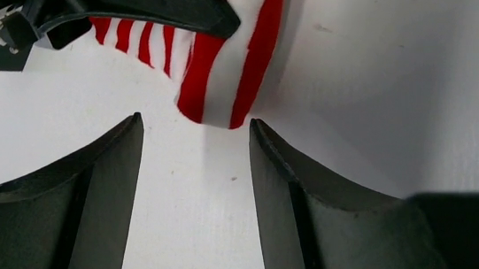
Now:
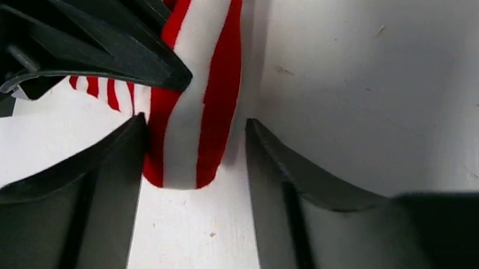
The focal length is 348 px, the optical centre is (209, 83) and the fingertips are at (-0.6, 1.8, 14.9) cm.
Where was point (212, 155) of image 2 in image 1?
[249, 98]
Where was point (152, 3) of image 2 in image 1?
out of view
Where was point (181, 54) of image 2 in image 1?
[233, 2]
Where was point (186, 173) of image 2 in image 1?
[223, 112]
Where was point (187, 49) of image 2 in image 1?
out of view
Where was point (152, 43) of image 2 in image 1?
out of view
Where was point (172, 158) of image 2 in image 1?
[213, 96]
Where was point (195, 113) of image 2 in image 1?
[239, 58]
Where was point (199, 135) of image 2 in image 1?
[240, 78]
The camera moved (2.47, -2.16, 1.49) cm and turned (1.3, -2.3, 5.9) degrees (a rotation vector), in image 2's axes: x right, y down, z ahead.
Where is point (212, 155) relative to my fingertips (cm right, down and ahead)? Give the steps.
Match in image 1: (249, 98)
Lens distortion: small
Corrected for the turn = (249, 98) rotated by (-1.3, 2.3, -5.9) degrees = (265, 101)
Disparity in y = 101 - 155 = -54 px
Pixels from centre = 101 - 83 = 18 px
Depth = (focal length * move down - pixels from centre * move ahead) / disparity = (348 * (-2.16) - 18 * 1.49) / (-54) = (-751.68 - 26.82) / (-54) = -778.5 / (-54) = 14.4 cm
Right of the camera = (x - centre x) * depth / focal length = (212 - 209) * 14.4 / 348 = 0.1 cm
Down from the camera = (y - centre y) * depth / focal length = (155 - 83) * 14.4 / 348 = 3.0 cm
From the fingertips = (right, down, depth) - fingertips = (0.1, 3.0, 14.4) - (-0.6, 1.8, 14.9) = (0.7, 1.2, -0.5) cm
Between the fingers? yes
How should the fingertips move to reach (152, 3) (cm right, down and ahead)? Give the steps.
Match in image 1: out of view, so can't triangulate
Depth by eye ≈ 14.3 cm
Right of the camera = (x - centre x) * depth / focal length = (152 - 209) * 14.3 / 348 = -2.3 cm
Down from the camera = (y - centre y) * depth / focal length = (3 - 83) * 14.3 / 348 = -3.3 cm
From the fingertips = (right, down, depth) - fingertips = (-2.3, -3.3, 14.3) - (-0.6, 1.8, 14.9) = (-1.7, -5.1, -0.6) cm
Between the fingers? no
